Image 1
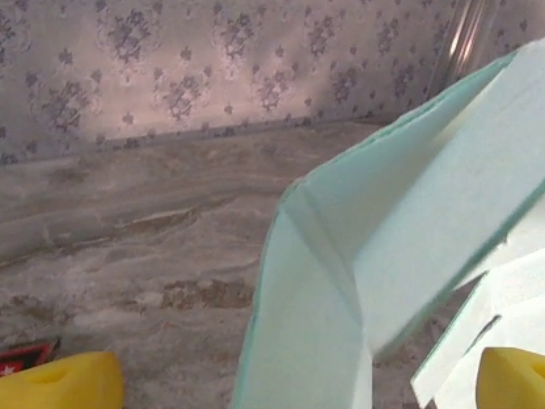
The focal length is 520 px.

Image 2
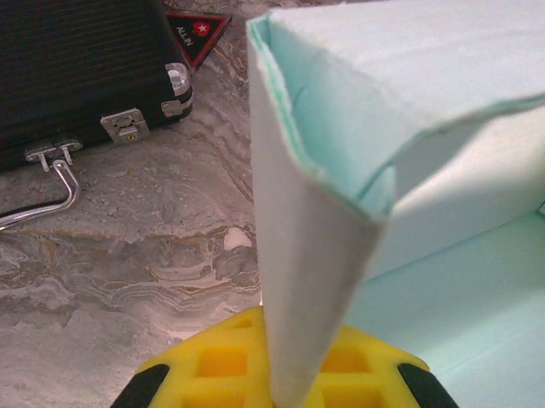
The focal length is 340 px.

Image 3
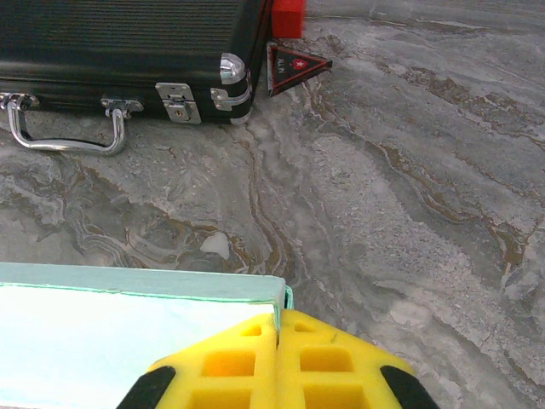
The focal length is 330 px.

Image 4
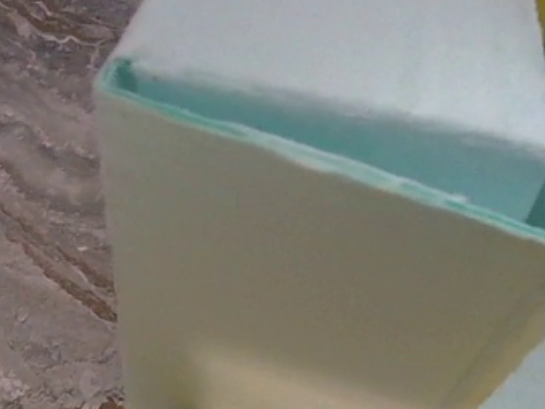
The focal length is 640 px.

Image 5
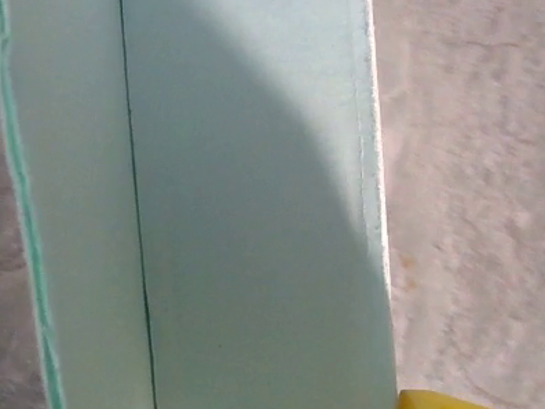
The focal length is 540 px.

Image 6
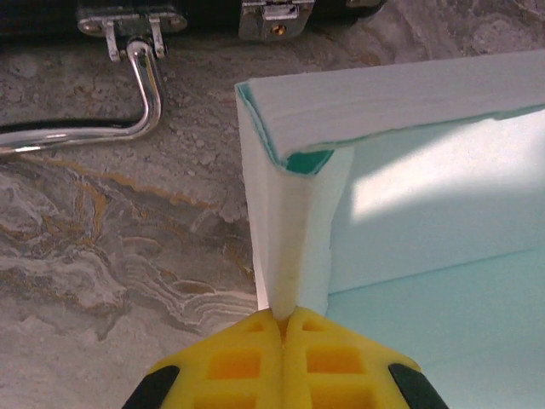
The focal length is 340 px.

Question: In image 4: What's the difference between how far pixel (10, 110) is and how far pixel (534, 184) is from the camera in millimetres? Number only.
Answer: 138

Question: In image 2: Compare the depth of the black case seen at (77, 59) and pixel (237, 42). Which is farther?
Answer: pixel (237, 42)

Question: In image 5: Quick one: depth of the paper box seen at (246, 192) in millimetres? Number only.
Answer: 77

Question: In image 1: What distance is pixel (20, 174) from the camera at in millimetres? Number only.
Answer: 428

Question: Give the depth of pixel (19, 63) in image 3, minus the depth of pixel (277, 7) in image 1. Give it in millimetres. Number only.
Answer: -291

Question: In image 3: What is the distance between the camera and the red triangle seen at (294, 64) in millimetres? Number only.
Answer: 312

